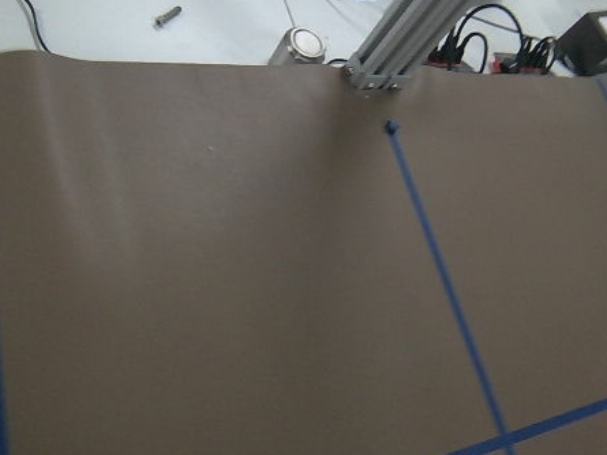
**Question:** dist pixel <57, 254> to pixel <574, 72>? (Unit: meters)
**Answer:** Roughly 0.880 meters

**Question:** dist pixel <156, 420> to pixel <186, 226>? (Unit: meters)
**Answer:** Roughly 0.157 meters

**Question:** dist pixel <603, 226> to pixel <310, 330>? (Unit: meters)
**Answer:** Roughly 0.443 meters

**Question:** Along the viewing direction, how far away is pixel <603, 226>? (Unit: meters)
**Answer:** Roughly 0.789 meters

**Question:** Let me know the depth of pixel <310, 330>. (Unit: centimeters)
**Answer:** Roughly 55.2 centimeters

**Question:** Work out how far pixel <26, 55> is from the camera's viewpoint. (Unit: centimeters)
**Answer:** Roughly 49.8 centimeters

